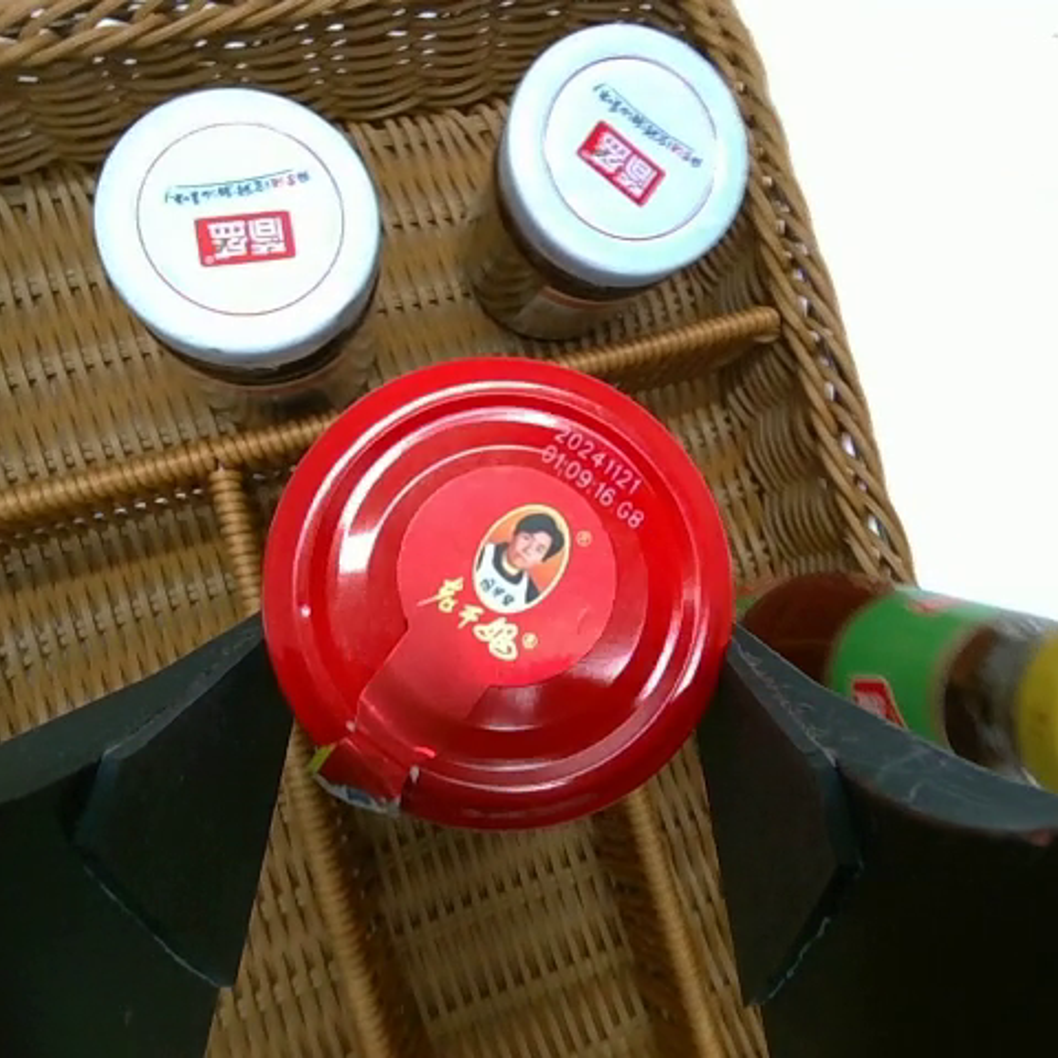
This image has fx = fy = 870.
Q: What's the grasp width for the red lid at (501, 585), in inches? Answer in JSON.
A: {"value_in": 2.6}
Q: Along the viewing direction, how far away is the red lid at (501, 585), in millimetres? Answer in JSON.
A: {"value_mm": 119}
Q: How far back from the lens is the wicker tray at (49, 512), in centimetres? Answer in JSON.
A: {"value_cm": 22.0}
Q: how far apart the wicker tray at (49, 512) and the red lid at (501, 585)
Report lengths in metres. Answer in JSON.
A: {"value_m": 0.157}
